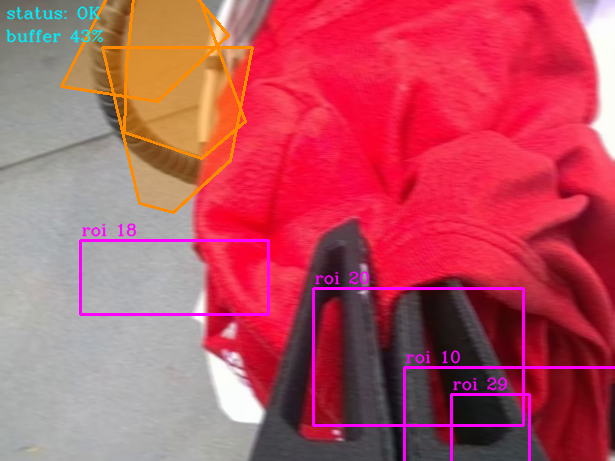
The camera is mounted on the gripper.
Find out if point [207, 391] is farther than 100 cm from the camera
no
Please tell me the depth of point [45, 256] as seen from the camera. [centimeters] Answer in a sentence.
From the lens, point [45, 256] is about 73.6 cm away.
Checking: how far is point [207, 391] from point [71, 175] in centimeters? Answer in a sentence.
As the crow flies, point [207, 391] to point [71, 175] is 27.5 cm.
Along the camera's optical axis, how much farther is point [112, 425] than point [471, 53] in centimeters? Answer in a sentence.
Taking point [471, 53] as the reference, point [112, 425] is farther away by 55.3 cm.
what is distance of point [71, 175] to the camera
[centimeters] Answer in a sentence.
By my estimate, point [71, 175] is 71.0 cm from the camera.
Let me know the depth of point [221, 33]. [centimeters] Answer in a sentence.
The camera is separated from point [221, 33] by 31.5 cm.
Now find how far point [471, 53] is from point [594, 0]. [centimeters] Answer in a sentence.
Point [594, 0] and point [471, 53] sit about 12.3 cm from each other.
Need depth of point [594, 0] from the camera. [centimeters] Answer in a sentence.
Point [594, 0] has a depth from the camera of 30.3 cm.
